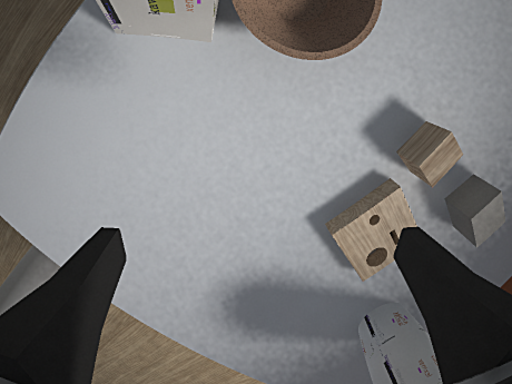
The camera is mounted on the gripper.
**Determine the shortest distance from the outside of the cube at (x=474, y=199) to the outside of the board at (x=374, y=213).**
4.1 cm

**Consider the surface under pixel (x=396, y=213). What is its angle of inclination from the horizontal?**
0 degrees

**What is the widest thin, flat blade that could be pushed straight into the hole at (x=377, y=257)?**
2.0 cm

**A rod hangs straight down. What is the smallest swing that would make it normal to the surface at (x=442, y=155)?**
0 degrees

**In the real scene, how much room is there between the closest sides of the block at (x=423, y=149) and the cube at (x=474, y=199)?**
5.3 cm

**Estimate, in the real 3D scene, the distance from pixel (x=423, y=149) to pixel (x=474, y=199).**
8.2 cm

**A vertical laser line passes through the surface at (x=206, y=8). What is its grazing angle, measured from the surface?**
21 degrees

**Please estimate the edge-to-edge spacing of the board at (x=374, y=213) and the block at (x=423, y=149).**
1.7 cm

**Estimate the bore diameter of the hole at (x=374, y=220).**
0.9 cm

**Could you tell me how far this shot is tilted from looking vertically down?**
26 degrees

